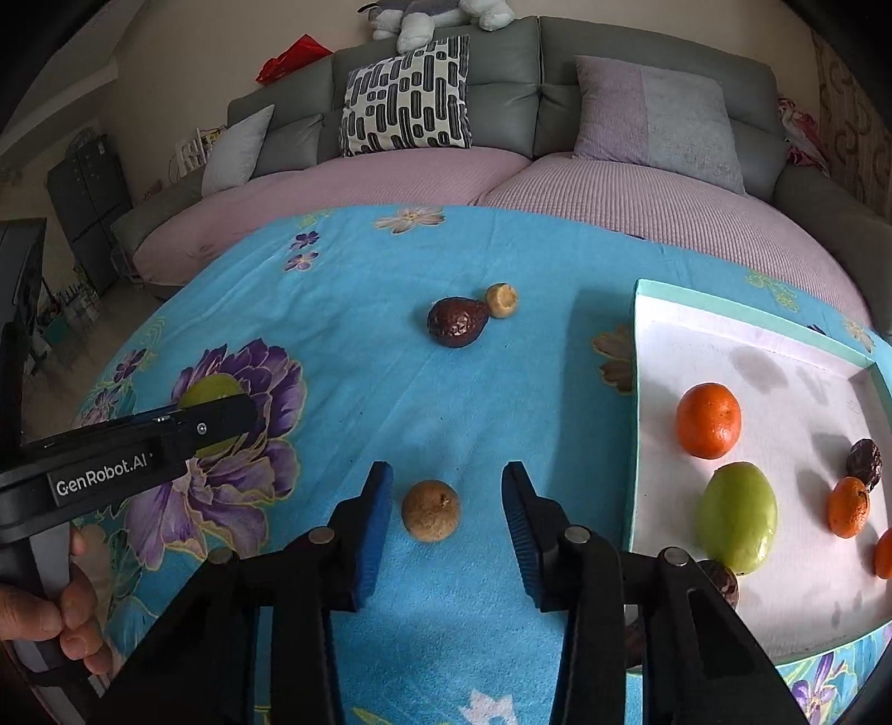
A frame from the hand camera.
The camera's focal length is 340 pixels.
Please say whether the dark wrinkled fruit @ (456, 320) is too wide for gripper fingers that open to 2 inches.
No.
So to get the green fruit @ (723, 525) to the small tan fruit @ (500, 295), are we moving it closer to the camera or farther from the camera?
Farther.
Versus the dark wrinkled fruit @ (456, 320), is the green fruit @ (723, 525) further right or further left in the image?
Right.
